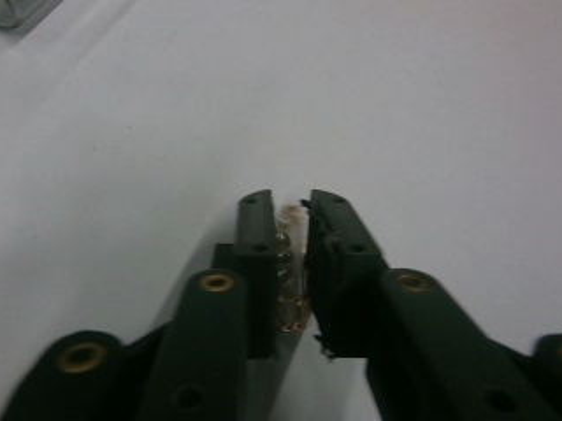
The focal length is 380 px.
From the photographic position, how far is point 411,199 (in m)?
0.131

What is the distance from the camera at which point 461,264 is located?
0.406 feet

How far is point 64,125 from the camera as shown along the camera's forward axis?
0.120m

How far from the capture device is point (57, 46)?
13.3 cm

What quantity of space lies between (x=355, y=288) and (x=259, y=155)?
68 millimetres

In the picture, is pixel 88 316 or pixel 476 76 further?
pixel 476 76

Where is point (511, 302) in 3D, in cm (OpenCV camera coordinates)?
(7.0, 2.8, 12.1)

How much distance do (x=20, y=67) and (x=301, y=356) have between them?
134mm

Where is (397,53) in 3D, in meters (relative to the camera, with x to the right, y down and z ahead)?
(0.048, -0.065, 0.160)

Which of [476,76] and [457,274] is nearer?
[457,274]

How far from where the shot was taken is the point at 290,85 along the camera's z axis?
0.143 m

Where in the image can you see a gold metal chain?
[287,271]

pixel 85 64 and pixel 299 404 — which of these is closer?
pixel 299 404

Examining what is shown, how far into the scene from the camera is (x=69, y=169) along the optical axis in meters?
0.114

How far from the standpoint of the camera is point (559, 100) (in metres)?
0.163

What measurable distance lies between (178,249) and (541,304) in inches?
4.42

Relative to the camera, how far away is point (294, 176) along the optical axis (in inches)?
4.99

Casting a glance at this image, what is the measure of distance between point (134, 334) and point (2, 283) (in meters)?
0.039
